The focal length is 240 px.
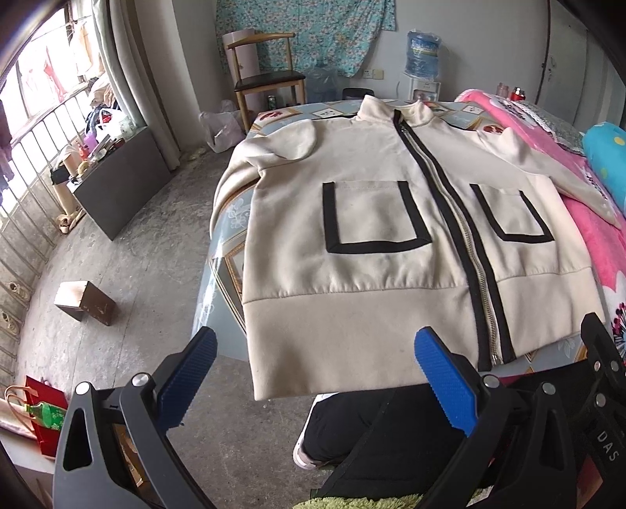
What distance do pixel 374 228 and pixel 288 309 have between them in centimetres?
12.8

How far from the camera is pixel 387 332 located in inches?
7.67

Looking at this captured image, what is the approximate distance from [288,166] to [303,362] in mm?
255

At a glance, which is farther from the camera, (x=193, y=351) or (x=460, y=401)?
(x=193, y=351)

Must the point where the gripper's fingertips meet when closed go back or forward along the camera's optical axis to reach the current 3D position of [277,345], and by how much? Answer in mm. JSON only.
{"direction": "forward", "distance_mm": 64}

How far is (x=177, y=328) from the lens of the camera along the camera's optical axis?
28.41 inches

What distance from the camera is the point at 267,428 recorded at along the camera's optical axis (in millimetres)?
538

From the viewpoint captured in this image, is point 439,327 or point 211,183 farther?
point 211,183

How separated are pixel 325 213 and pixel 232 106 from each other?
5.656ft

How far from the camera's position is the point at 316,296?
0.704 feet

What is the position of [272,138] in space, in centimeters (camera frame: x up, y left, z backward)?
(23.0, 7.5, -39.4)

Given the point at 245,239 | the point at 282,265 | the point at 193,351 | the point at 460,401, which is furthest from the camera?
the point at 245,239

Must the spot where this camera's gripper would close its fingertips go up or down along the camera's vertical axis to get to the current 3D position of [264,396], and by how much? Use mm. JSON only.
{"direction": "down", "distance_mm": 75}

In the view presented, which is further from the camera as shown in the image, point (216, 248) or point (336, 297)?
point (216, 248)

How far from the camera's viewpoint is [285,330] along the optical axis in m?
0.202

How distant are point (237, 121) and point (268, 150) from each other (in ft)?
4.207

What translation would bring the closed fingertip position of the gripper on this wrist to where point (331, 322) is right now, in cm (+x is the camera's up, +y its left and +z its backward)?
(-1.6, -1.6, -7.5)

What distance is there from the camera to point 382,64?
53.82 inches

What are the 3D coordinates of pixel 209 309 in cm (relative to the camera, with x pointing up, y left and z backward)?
(-4.8, 11.0, -23.4)

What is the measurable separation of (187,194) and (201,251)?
1.521 ft

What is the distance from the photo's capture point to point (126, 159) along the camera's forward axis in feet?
2.991

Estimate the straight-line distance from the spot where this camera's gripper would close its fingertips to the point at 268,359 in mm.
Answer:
82

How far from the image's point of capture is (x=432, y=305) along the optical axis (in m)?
0.201

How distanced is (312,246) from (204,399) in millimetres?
636

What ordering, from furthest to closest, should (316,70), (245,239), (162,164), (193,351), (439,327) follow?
(316,70)
(162,164)
(245,239)
(439,327)
(193,351)

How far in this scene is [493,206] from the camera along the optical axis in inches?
10.04

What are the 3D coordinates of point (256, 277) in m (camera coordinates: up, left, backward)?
(-0.013, 0.055, -0.227)
